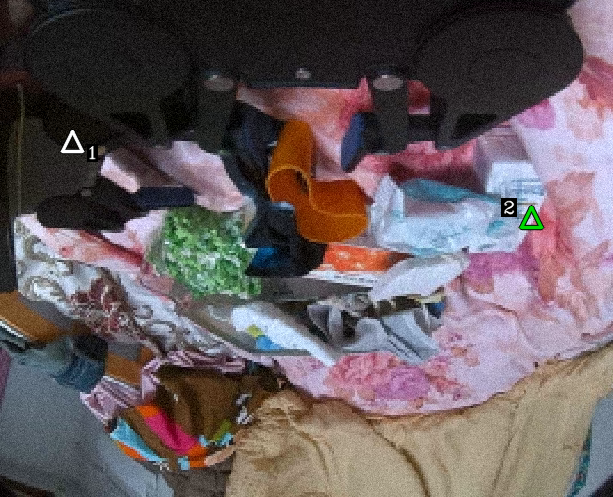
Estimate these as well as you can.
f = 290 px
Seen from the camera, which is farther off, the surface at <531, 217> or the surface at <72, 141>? I'd go with the surface at <531, 217>.
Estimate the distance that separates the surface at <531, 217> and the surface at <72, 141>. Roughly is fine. Best guess: 30 centimetres.
